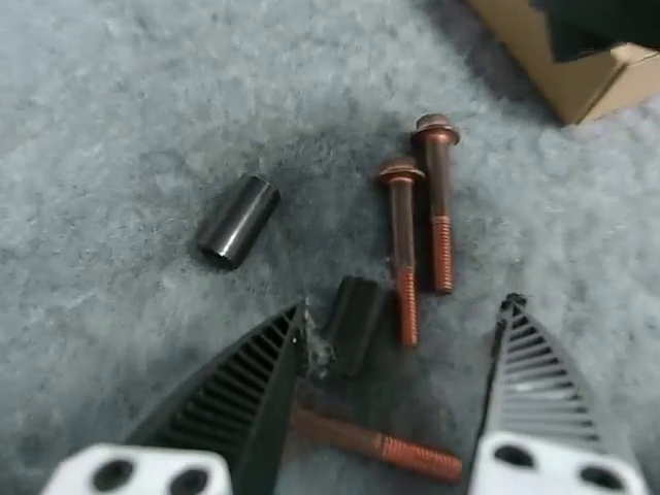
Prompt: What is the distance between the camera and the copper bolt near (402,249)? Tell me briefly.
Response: Looks like 17.3 cm.

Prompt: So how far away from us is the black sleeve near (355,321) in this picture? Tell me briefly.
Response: 15.6 cm, roughly.

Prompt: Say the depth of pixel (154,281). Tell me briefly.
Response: Estimated at 17.2 cm.

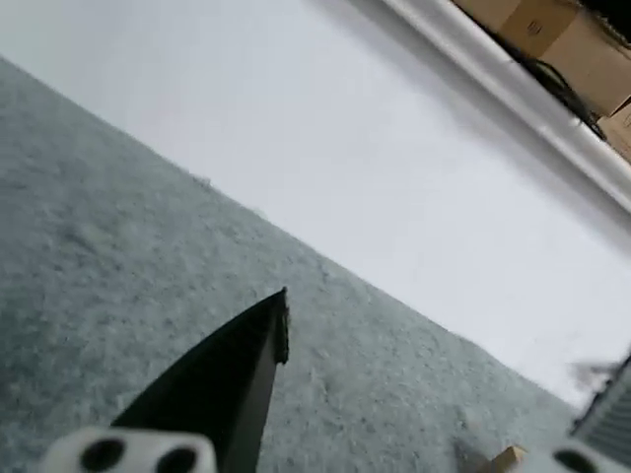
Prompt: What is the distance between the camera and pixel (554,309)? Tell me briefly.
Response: Looks like 53.8 cm.

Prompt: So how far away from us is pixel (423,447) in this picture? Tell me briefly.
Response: 34.1 cm, roughly.

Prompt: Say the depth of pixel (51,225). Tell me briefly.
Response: Estimated at 28.6 cm.

